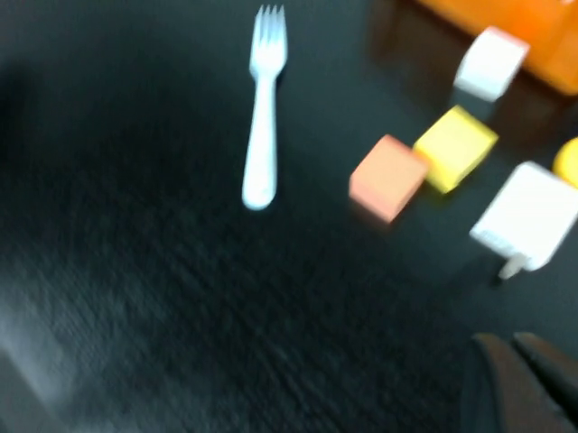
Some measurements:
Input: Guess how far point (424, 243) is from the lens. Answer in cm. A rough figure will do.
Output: ~38 centimeters
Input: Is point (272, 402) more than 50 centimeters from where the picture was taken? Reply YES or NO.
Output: NO
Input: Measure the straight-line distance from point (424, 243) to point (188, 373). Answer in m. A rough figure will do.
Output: ~0.18 meters
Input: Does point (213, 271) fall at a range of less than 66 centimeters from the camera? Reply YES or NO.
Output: YES
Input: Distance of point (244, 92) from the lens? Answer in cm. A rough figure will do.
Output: ~42 centimeters
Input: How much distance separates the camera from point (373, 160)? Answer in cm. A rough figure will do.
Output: ~37 centimeters
